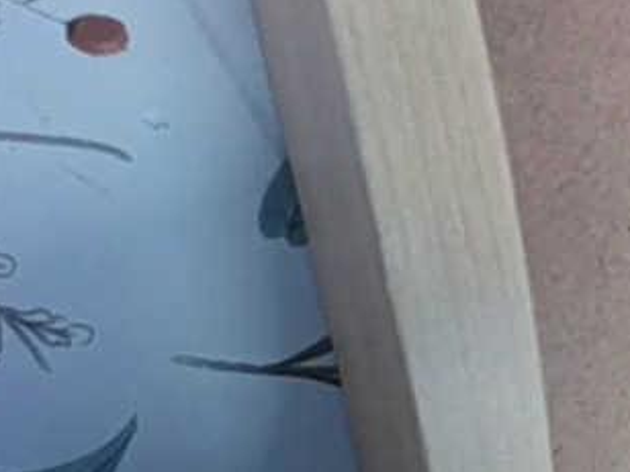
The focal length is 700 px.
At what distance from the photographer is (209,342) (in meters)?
0.09

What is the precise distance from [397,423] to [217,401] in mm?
27

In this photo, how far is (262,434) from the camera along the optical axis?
9.6 centimetres

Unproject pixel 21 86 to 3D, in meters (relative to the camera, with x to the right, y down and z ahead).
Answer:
(-0.037, -0.020, 0.083)

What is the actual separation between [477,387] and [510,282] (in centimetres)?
1.2

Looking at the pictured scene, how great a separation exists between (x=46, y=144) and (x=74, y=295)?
0.065 ft

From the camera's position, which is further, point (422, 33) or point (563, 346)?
point (563, 346)

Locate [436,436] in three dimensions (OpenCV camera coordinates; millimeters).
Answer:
(14, 23, 76)

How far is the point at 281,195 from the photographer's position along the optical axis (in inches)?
3.78

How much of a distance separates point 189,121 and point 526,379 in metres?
0.05

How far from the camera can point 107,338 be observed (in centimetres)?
8.8

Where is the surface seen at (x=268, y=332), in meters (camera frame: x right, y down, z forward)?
(-0.006, 0.013, 0.096)

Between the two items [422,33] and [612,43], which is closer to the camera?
[422,33]

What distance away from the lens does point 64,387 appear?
87 millimetres

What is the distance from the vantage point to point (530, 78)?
0.304 feet

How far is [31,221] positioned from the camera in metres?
0.08

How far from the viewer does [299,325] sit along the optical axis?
9.7 cm

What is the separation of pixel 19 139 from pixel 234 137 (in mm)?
28

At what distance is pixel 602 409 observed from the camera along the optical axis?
10.1 centimetres

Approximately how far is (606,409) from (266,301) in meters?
0.06
